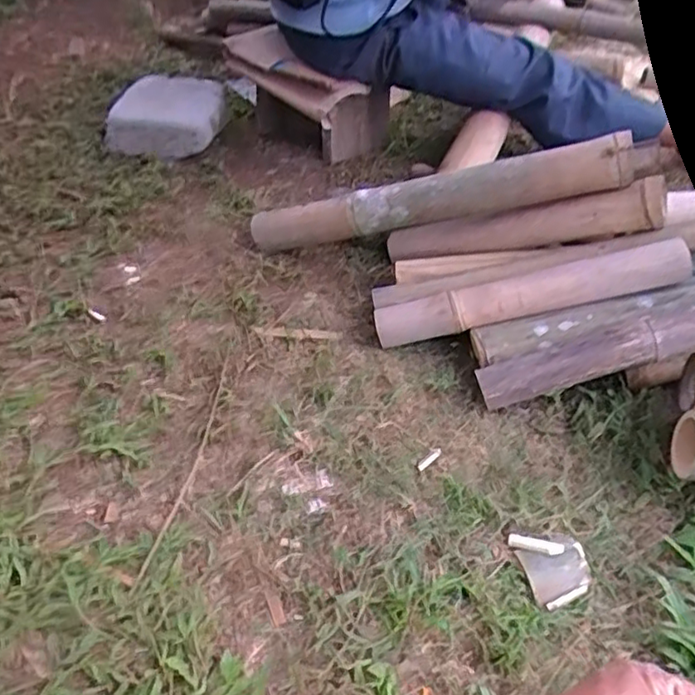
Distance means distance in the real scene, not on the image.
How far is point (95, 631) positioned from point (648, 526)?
1.916 feet

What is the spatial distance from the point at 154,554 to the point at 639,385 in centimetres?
61.8

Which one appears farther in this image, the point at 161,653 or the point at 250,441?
the point at 250,441

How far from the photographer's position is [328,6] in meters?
1.062

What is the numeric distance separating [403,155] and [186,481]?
891mm

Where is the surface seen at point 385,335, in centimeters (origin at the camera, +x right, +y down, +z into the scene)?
(5.1, -1.6, 87.5)

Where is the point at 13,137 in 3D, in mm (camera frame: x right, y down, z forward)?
(-678, -427, 1313)

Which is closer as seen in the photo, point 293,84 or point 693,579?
point 693,579

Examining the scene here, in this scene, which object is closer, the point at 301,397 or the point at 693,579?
the point at 693,579

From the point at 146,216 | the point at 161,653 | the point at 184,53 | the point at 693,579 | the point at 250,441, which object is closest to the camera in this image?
the point at 161,653

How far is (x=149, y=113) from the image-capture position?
1250 millimetres

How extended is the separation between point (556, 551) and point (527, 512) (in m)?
0.051

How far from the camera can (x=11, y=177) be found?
1.148 m

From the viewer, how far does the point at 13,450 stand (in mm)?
745

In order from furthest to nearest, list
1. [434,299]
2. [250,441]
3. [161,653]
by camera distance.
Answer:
[434,299]
[250,441]
[161,653]

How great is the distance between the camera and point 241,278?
99.9 centimetres

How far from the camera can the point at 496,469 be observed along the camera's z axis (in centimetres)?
75.6

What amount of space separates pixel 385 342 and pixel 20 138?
90.4cm

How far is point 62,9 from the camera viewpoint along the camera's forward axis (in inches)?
60.26

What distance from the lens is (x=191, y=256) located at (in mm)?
1054

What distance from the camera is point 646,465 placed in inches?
29.85

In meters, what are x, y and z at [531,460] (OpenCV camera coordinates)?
(0.220, 0.135, 0.773)

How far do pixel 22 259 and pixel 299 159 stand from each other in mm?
553
